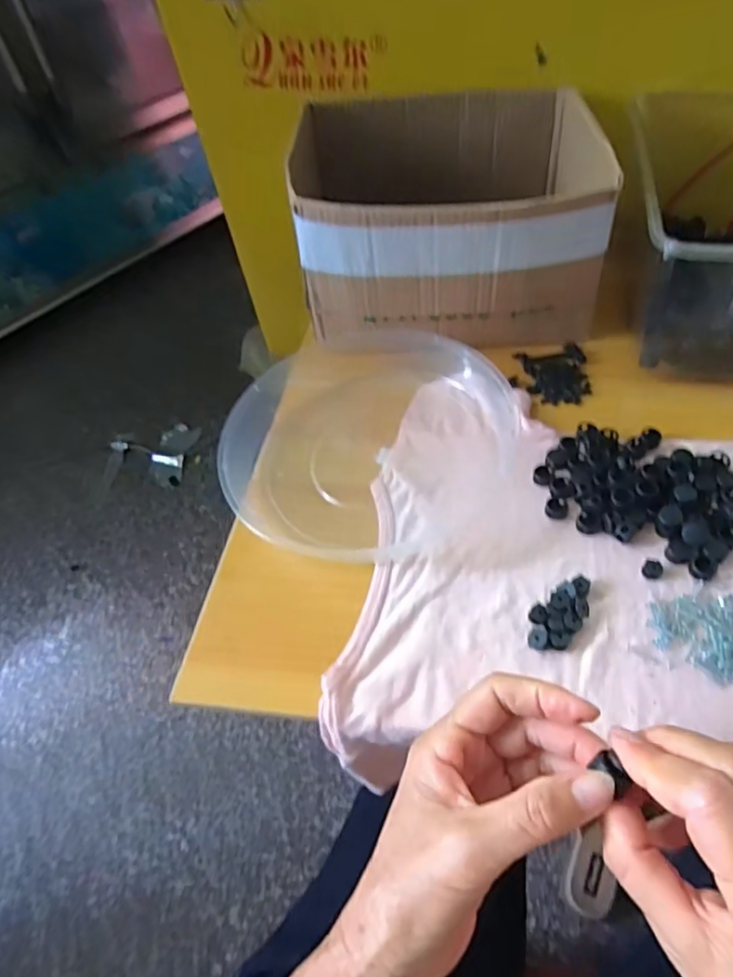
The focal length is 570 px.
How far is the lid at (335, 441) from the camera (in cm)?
48.3
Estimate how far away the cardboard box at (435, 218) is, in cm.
55.9
